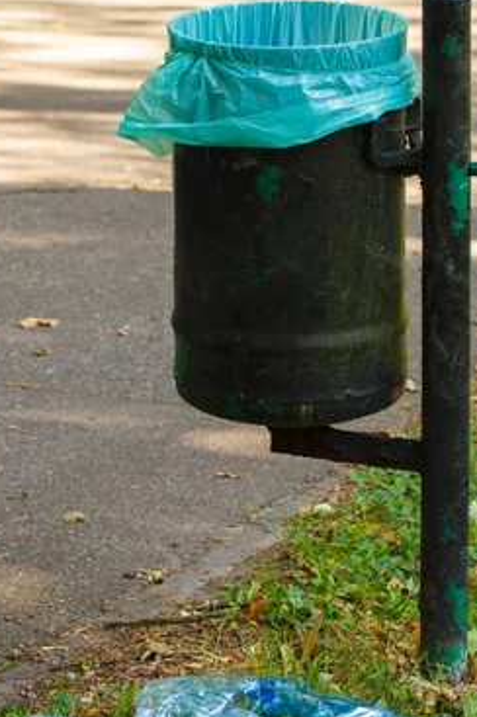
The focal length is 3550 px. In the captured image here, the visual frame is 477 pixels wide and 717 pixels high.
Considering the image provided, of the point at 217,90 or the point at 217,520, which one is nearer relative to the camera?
the point at 217,90

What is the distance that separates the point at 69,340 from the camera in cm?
1023

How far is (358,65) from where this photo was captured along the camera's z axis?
624cm

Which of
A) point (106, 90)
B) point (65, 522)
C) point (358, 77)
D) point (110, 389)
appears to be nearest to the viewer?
point (358, 77)

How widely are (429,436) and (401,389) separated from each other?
24 cm

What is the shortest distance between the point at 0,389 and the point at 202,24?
281cm

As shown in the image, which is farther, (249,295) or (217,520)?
(217,520)

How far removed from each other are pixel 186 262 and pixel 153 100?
0.31 metres

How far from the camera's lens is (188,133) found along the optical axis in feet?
20.6

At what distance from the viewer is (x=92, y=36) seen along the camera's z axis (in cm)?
1724

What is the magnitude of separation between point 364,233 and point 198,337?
372 mm

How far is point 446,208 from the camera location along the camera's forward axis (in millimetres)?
6308

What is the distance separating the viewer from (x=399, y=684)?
258 inches

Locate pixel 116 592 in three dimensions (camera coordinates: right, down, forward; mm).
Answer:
(-255, 489, 7418)

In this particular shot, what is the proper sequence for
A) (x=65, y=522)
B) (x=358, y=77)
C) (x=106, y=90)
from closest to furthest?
1. (x=358, y=77)
2. (x=65, y=522)
3. (x=106, y=90)

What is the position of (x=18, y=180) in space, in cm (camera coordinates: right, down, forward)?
(-81, -65, 1300)

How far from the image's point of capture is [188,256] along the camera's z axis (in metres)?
6.51

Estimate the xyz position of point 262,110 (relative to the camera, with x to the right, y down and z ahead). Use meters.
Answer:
(0.04, -0.43, 6.18)

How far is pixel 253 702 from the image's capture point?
21.0 feet

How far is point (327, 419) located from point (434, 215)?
42 centimetres

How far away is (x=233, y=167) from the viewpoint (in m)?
6.30

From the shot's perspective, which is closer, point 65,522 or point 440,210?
point 440,210

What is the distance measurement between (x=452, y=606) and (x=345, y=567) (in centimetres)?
94
